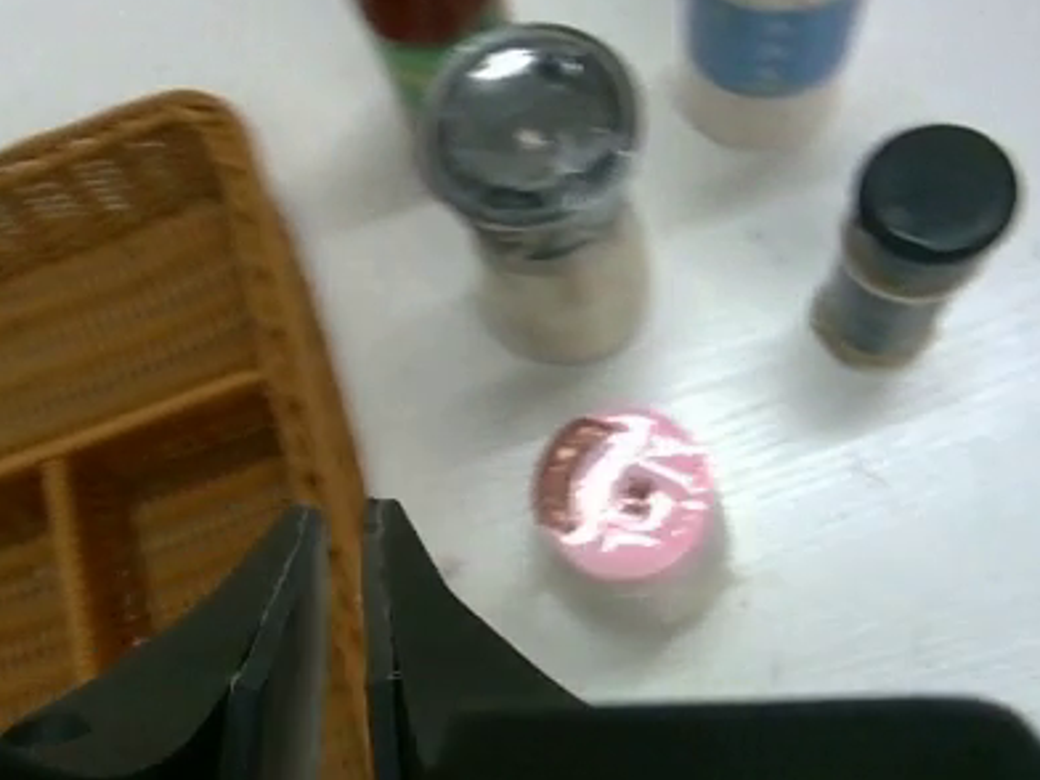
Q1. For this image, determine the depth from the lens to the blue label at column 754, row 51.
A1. about 340 mm

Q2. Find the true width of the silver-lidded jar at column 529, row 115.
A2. about 48 mm

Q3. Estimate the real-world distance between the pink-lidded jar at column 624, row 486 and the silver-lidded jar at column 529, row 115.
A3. about 104 mm

